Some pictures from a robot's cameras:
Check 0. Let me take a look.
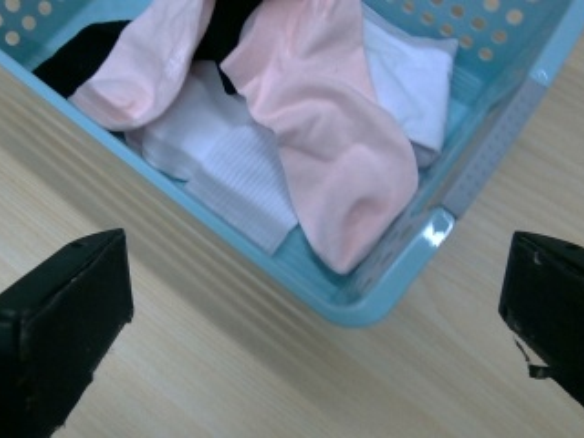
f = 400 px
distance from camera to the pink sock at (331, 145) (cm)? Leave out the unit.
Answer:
23.8
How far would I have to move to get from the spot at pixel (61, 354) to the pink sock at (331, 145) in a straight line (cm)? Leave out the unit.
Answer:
19.7
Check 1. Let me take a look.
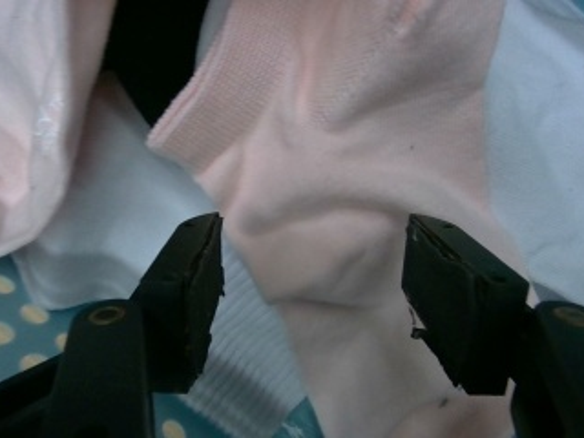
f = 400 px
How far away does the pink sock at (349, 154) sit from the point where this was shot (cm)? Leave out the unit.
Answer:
9.3
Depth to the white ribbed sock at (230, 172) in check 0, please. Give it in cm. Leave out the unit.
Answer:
24.3
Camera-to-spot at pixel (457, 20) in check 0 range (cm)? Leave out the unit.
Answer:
25.3
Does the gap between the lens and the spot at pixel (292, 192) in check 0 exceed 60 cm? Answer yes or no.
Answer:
No.
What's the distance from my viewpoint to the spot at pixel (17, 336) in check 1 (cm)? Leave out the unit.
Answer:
11.5
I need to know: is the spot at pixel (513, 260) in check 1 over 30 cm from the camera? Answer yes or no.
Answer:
No.
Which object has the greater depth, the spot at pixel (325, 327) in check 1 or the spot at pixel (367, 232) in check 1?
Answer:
spot at pixel (325, 327) in check 1
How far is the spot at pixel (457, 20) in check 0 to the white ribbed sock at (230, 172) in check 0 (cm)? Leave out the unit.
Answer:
17.2
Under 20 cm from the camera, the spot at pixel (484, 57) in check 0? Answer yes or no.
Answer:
No.
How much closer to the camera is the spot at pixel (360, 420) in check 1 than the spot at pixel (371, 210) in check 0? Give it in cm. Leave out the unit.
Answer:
9.7
